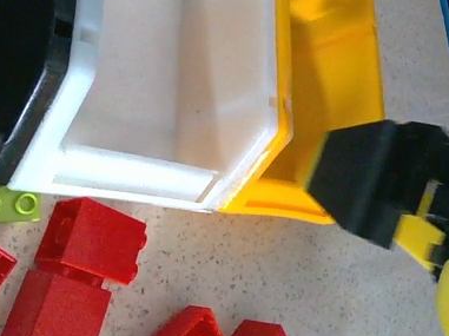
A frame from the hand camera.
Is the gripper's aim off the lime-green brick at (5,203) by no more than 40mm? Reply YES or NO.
NO
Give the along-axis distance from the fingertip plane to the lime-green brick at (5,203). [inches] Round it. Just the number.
4
